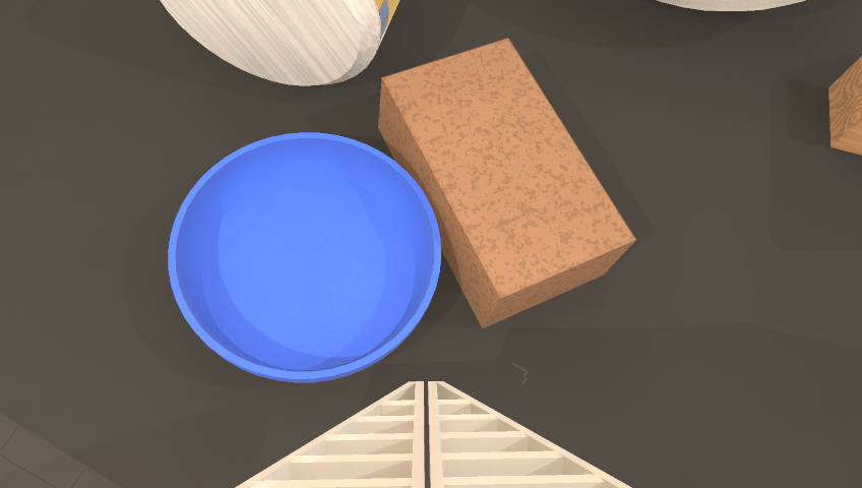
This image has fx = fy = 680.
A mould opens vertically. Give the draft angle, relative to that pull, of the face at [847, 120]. 0 deg
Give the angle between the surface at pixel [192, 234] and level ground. 74 deg
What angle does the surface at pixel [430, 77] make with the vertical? 90 deg
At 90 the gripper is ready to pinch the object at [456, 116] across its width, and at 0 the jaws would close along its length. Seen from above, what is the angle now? 65 deg
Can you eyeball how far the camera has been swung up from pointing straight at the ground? 25 deg
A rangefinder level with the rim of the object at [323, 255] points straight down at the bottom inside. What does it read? 1.3 cm
